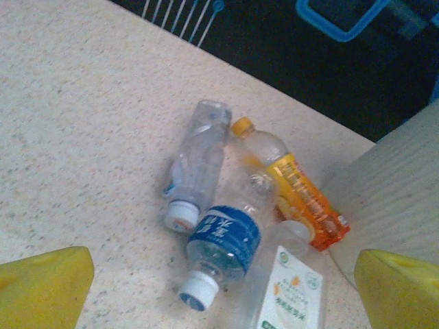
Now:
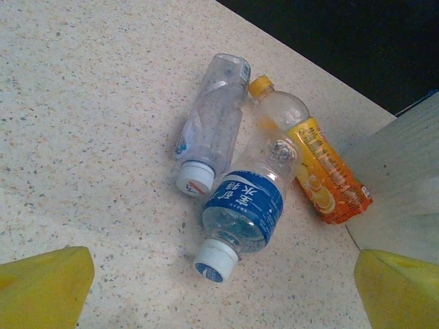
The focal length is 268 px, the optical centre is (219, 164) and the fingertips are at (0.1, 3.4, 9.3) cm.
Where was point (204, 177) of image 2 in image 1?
[189, 214]
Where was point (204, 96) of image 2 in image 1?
[190, 139]
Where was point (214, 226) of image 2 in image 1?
[196, 258]
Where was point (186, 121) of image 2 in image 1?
[174, 162]
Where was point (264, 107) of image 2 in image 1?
[246, 145]
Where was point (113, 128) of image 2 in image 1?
[107, 172]
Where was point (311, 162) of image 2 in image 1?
[290, 195]
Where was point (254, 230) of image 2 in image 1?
[233, 260]
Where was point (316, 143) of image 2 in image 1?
[294, 177]
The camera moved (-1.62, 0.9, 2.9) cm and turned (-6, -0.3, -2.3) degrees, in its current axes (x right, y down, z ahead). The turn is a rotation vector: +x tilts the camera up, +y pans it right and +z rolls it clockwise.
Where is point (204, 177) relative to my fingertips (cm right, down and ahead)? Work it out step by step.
Match in image 1: (189, 214)
Lens distortion: small
With the camera's turn undone = (189, 214) rotated by (6, 0.3, 2.3) degrees = (189, 184)
Shift in x = 189 - 204 = -15 px
Pixels from centre = 189 - 219 = -30 px
Depth = (focal length · move right - pixels from centre · move ahead) / shift = (268 · (-1.62) - (-30) · 2.9) / (-15) = (-434.16 - (-87)) / (-15) = -347.16 / (-15) = 23.1 cm
Right of the camera = (x - centre x) · depth / focal length = (204 - 219) · 23.1 / 268 = -1.3 cm
Down from the camera = (y - centre y) · depth / focal length = (177 - 164) · 23.1 / 268 = 1.1 cm
From the fingertips = (right, down, depth) - fingertips = (-1.3, 1.1, 23.1) - (0.1, 3.4, 9.3) = (-1.4, -2.3, 13.8) cm
Between the fingers? no
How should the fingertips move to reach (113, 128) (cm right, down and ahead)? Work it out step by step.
Match in image 1: (107, 172)
Lens distortion: small, but there's too little parallax to triangulate reliably
Estimated depth ≈ 25.5 cm
Right of the camera = (x - centre x) · depth / focal length = (113 - 219) · 25.5 / 268 = -10.1 cm
Down from the camera = (y - centre y) · depth / focal length = (128 - 164) · 25.5 / 268 = -3.4 cm
From the fingertips = (right, down, depth) - fingertips = (-10.1, -3.4, 25.5) - (0.1, 3.4, 9.3) = (-10.2, -6.8, 16.2) cm
Between the fingers? no
